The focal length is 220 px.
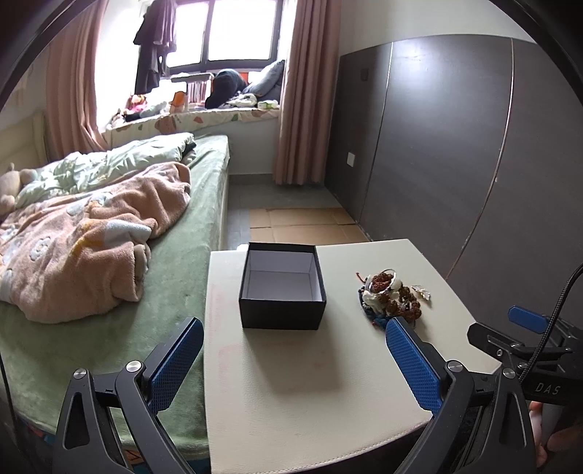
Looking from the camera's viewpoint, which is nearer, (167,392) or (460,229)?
(167,392)

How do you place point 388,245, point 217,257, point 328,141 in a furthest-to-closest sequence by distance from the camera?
point 328,141 > point 388,245 > point 217,257

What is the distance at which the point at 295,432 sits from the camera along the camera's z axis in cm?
17.7

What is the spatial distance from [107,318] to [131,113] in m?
2.258

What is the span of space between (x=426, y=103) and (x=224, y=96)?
1.581 m

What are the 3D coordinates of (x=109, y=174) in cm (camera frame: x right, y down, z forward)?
(-69.6, -29.8, 59.8)

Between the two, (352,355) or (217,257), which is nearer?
(352,355)

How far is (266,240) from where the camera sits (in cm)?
119.5

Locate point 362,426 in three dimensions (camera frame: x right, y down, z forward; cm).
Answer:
(7.5, 18.8, 18.2)

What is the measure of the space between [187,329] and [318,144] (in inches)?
68.98

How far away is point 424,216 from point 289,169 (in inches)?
44.07

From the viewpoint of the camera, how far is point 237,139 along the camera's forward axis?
5.037ft

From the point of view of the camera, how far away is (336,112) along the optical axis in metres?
1.480

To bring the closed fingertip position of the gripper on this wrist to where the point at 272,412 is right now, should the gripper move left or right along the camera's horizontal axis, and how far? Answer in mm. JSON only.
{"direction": "left", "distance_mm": 22}

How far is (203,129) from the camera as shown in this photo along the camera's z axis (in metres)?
1.411

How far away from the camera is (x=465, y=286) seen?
61.8 centimetres

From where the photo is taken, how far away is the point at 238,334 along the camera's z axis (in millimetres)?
271

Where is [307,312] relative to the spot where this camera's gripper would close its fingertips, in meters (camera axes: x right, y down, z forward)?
(0.018, 0.037, 0.135)

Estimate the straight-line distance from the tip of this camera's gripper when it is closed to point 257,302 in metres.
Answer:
0.127

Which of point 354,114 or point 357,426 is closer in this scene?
point 357,426

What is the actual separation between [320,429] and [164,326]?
235mm

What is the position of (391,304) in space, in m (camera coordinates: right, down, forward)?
(0.138, 0.072, 0.289)

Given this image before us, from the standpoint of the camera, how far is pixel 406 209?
931 millimetres

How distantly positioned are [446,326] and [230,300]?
1.144ft

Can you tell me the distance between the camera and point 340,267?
0.397 m

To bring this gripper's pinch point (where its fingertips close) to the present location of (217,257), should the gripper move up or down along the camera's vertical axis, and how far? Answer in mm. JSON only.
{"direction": "up", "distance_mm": 27}

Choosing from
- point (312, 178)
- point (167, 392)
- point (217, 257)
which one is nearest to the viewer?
point (167, 392)
